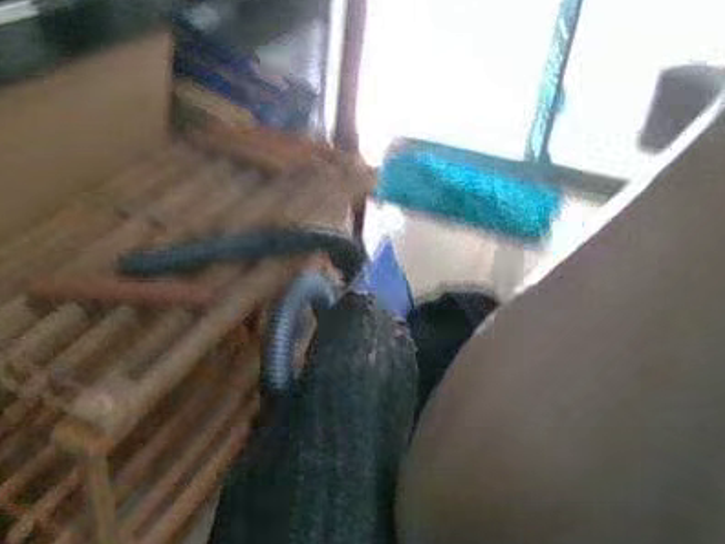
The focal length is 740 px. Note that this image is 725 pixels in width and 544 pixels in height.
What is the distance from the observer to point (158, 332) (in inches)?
26.92

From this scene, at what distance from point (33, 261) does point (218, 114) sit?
0.426 meters

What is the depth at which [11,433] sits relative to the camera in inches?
32.54

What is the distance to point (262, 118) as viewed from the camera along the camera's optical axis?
3.792 feet

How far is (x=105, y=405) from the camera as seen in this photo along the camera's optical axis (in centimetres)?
59.5

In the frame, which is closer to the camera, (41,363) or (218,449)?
(41,363)

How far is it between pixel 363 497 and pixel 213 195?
0.882 meters

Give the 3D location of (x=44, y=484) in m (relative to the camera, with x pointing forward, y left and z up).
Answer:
(0.789, 0.330, -0.222)

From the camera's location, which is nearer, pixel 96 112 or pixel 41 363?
pixel 41 363

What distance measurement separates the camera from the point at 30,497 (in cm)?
78.0

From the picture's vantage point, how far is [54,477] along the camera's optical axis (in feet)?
2.617

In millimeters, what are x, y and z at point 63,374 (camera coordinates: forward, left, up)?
(630, 249, -86)

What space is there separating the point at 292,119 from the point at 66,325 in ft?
2.067

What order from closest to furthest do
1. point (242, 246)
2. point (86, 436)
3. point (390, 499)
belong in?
point (390, 499), point (86, 436), point (242, 246)

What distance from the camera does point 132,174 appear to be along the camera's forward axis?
0.936 meters

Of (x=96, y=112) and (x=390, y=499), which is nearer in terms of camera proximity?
(x=390, y=499)

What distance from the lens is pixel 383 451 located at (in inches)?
2.67

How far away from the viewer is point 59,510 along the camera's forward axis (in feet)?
2.490

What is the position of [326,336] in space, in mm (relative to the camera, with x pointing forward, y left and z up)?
(83, 4, -7)

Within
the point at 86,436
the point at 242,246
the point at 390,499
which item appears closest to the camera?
the point at 390,499

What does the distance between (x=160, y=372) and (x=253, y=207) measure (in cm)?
31.9

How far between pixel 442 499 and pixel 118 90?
0.955 metres
